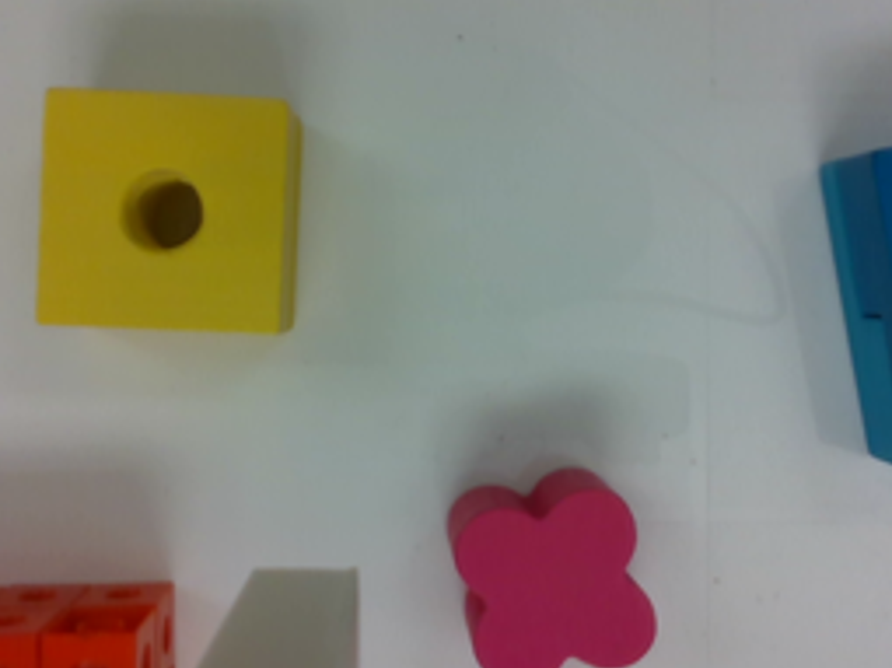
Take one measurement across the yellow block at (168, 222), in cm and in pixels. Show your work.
Actual size ≈ 4.8 cm
Edges: (164, 328), (174, 97)
Size in pixels = √((174 − 164)² + (328 − 97)²) = 231 px
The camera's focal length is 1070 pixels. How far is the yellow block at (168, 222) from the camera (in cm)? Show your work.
Distance = focal length × actual size / size in pixels = 1070 × 4.8 / 231 = 22.2 cm
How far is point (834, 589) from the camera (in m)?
0.258
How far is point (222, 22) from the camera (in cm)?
25.0
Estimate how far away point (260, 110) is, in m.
0.222
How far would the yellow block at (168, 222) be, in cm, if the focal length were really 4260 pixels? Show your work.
Distance = focal length × actual size / size in pixels = 4260 × 4.8 / 231 = 88.5 cm
